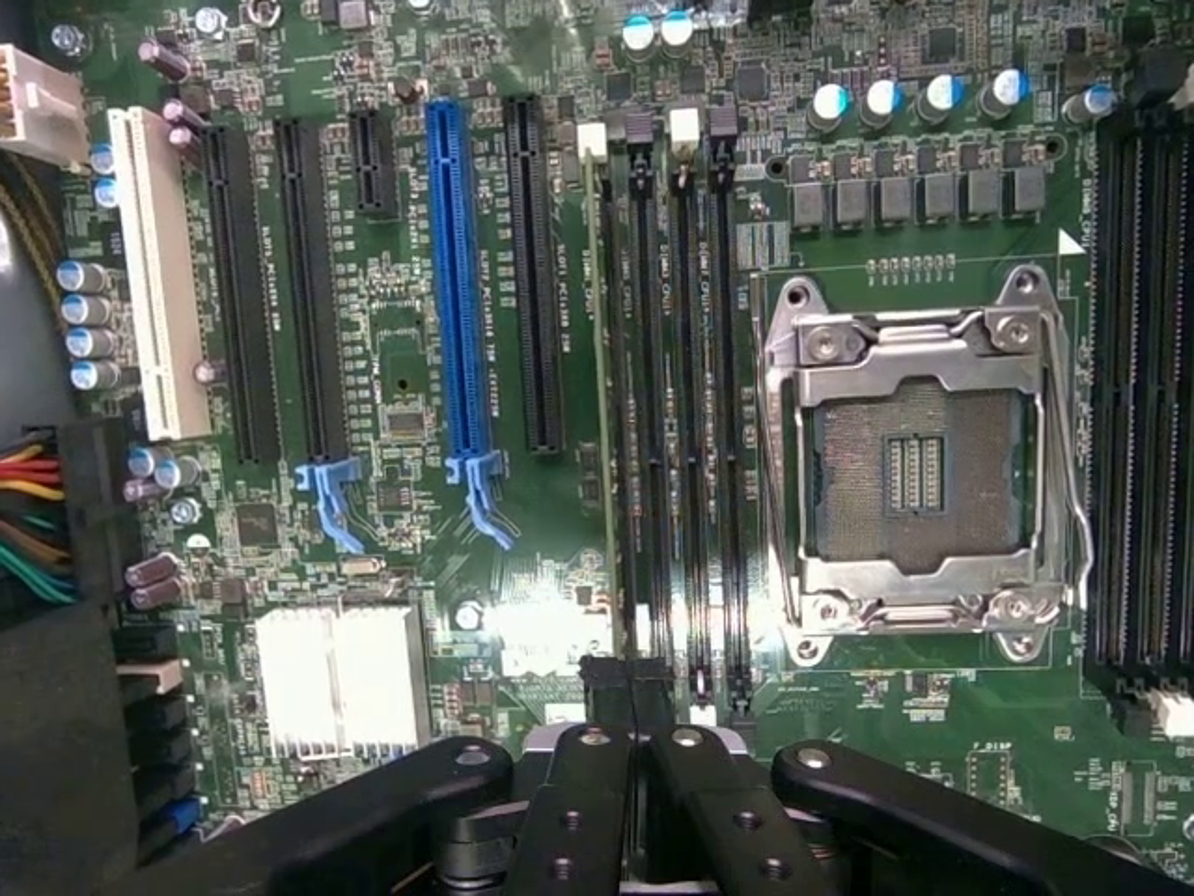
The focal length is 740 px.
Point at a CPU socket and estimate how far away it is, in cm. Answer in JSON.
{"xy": [926, 508], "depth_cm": 19.0}
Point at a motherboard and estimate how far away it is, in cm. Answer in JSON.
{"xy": [722, 340], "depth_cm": 19.1}
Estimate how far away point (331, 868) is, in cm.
7.9
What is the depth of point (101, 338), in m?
0.206
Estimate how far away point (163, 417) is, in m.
0.197
